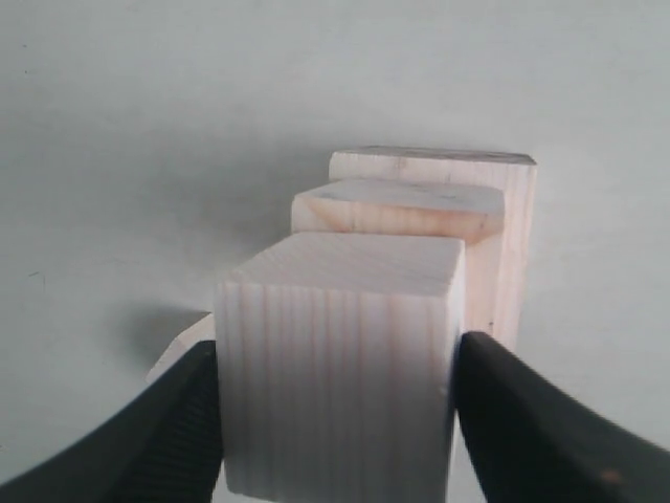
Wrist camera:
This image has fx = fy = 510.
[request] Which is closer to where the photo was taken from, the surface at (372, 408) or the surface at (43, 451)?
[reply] The surface at (372, 408)
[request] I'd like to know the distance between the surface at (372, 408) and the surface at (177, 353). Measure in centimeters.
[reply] Approximately 22.8 centimeters
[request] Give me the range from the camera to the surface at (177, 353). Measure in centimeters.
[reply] Approximately 30.0 centimeters
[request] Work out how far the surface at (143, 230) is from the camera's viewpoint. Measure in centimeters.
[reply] Approximately 34.0 centimeters
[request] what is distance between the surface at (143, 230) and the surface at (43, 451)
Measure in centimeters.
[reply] Approximately 21.3 centimeters
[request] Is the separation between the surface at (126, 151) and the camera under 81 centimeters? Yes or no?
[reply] Yes
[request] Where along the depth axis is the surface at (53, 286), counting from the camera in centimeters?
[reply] Approximately 37.3 centimeters
